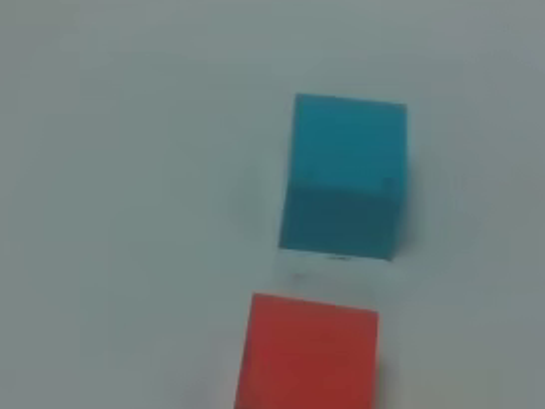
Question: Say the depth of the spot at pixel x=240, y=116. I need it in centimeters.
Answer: The spot at pixel x=240, y=116 sits about 46.6 centimeters away.

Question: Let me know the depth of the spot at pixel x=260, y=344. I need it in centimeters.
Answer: I'd estimate 36.1 centimeters.

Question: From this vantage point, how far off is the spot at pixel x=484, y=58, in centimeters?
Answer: Around 49.4 centimeters.

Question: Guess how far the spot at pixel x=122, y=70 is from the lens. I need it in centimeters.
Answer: The camera is 47.8 centimeters from the spot at pixel x=122, y=70.

